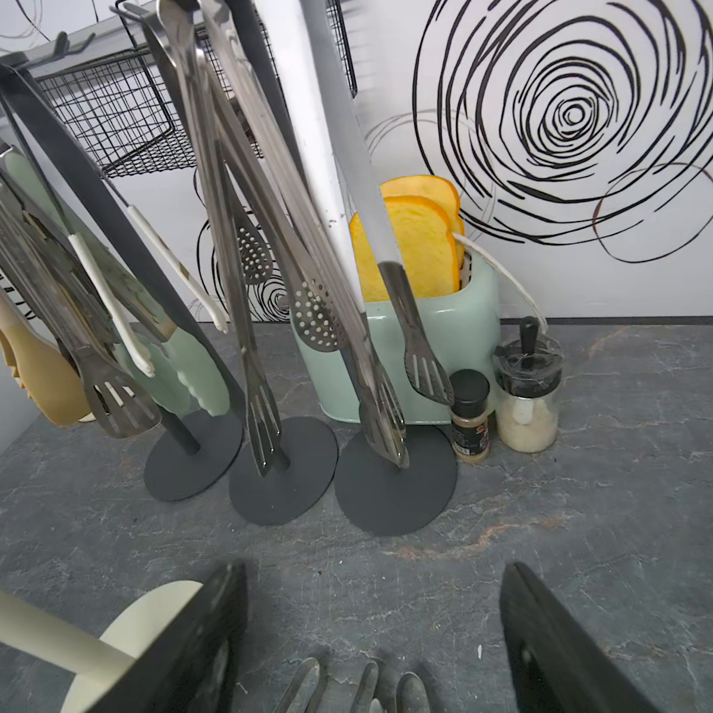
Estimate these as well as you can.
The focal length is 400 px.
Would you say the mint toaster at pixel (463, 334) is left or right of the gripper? right
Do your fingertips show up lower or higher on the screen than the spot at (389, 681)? higher
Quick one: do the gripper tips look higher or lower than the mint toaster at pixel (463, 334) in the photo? lower
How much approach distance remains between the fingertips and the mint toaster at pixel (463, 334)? roughly 29.0cm
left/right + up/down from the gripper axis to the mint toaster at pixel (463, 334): right: 8.3cm, down: 6.7cm
